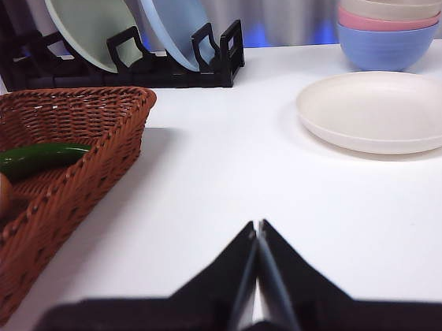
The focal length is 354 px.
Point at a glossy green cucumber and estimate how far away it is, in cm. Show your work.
Pixel: (39, 160)
Endpoints: (41, 144), (48, 169)
Size in the image = √((48 - 41)² + (169 - 144)²) = 26 px
Real size ≈ 2.6 cm
Depth = focal length × real size / size in the image = 354 × 2.6 / 26 = 35.4 cm
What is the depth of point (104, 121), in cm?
41.2
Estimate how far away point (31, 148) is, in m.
0.35
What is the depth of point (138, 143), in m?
0.38
